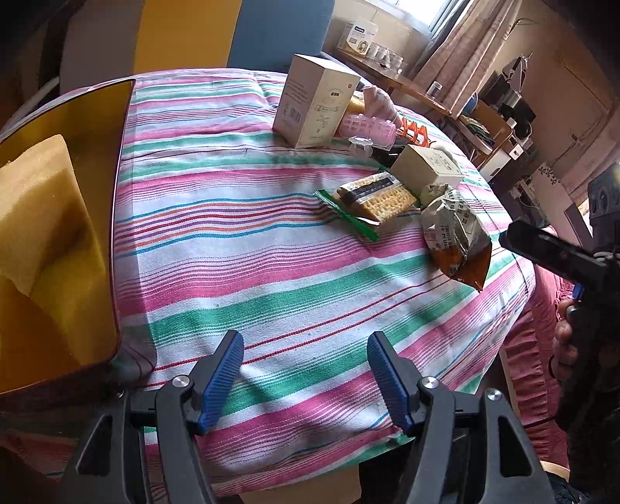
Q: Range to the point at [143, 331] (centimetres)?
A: Roughly 9.1 cm
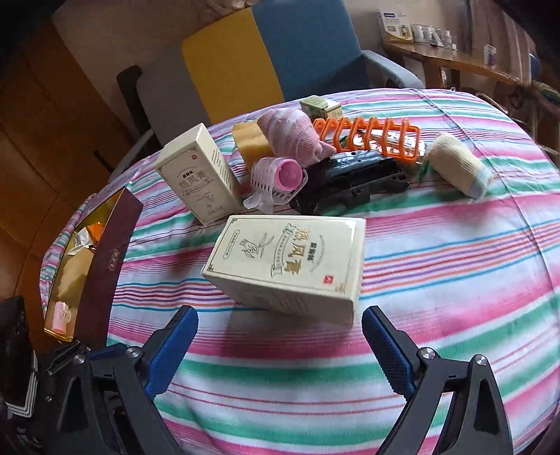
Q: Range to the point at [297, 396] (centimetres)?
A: Roughly 11.5 cm
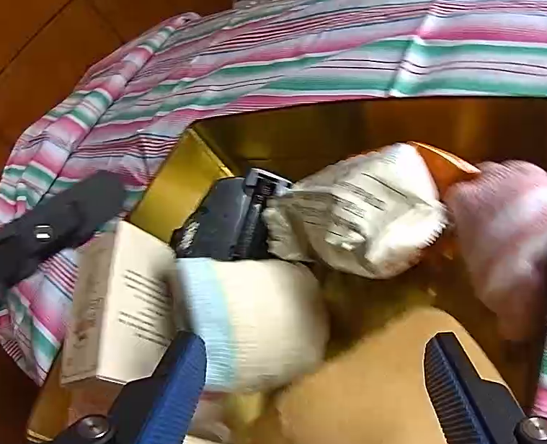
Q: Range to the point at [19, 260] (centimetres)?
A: Roughly 11.5 cm
